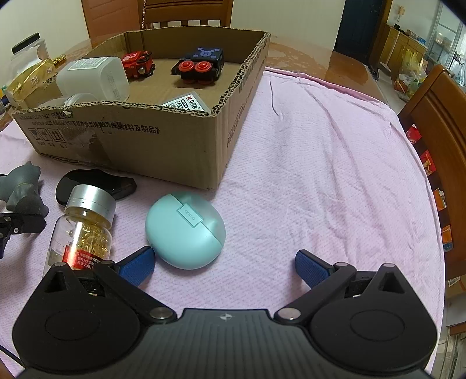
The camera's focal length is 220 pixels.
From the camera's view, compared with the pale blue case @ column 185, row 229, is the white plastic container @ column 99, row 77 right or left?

left

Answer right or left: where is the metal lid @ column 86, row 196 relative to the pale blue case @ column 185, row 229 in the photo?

left

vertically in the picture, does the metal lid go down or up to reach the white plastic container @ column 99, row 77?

up

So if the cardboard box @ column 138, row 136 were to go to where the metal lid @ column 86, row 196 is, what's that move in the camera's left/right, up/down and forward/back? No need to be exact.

left: 0.04 m, then down: 0.04 m, then back: 0.01 m

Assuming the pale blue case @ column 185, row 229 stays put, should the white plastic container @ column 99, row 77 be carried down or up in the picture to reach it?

down

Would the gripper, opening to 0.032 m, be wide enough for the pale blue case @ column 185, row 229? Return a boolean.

false

